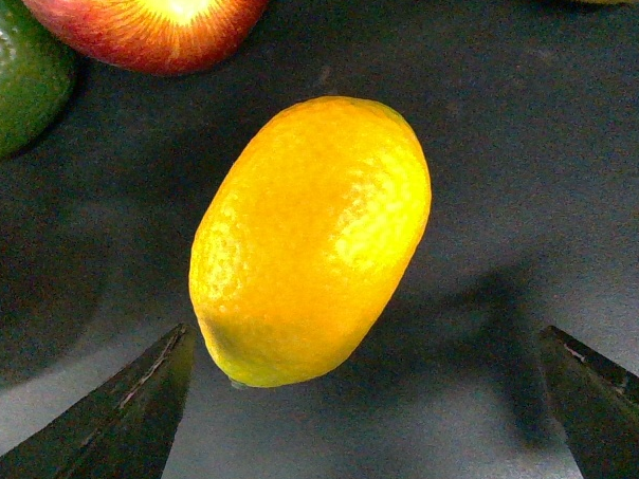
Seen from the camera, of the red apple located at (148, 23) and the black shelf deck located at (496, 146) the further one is the black shelf deck.
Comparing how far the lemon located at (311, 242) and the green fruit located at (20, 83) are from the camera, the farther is the green fruit.
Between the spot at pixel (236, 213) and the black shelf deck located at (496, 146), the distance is 87 mm.
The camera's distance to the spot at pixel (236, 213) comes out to 97 mm.
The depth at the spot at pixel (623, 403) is 73 mm.
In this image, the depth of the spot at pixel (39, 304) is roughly 163 mm.
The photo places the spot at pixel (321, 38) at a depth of 147 mm.
